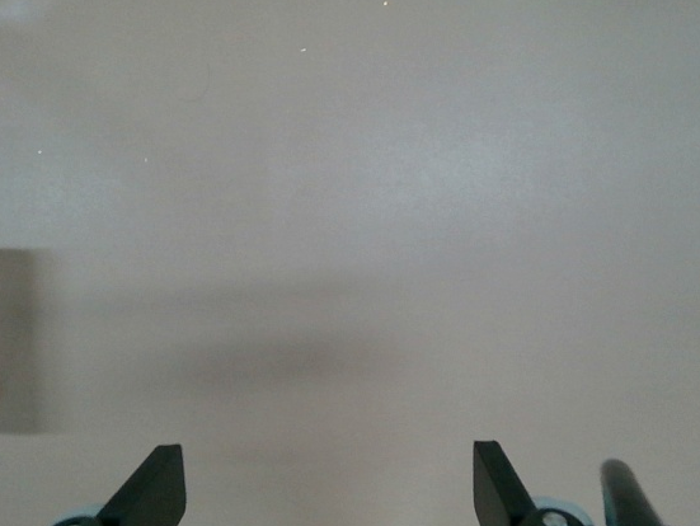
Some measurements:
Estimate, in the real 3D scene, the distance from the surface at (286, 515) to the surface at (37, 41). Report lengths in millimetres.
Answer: I get 691 millimetres.
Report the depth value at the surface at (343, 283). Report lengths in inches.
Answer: Estimated at 24.7 inches.
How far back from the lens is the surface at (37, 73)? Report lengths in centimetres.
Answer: About 62.5 centimetres from the camera.
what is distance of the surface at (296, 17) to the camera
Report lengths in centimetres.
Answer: Depth: 60.1 centimetres.
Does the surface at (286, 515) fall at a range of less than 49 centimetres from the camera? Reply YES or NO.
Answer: NO
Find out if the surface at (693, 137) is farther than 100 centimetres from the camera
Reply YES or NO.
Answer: NO
